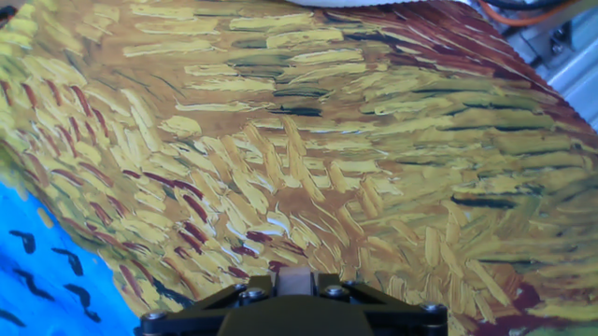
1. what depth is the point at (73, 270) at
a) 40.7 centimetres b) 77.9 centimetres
a
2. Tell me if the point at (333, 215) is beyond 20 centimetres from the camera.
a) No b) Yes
b
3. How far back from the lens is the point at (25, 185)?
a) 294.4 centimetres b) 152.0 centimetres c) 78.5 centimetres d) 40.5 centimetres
d
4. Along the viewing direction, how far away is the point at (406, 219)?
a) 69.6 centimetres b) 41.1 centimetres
b
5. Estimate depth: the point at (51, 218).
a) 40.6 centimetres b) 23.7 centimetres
a
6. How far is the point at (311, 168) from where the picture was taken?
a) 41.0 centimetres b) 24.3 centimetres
a
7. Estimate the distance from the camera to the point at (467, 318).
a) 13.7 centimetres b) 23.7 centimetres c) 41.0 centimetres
c
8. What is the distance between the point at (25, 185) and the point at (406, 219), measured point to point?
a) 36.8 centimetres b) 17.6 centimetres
a
